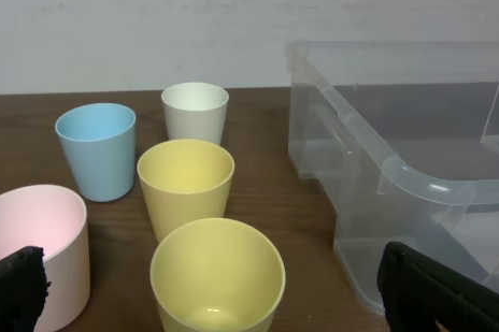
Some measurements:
> Which way, leftward or rightward in the camera's view, must the yellow cup near <185, 167> be slid to knock into the light blue cup near <94, 128>?
leftward
> Using top-left origin pixel coordinates, which of the pink cup near <34, 217> or the light blue cup near <94, 128> has the minimum vertical coordinate?
the light blue cup
> If the camera image were mistakenly flipped horizontally, would the pink cup near <34, 217> appear to the right or left of the gripper?
right
> To find the yellow cup near <185, 167> in the image after spotting the light blue cup near <94, 128>, should I look right or left?
right
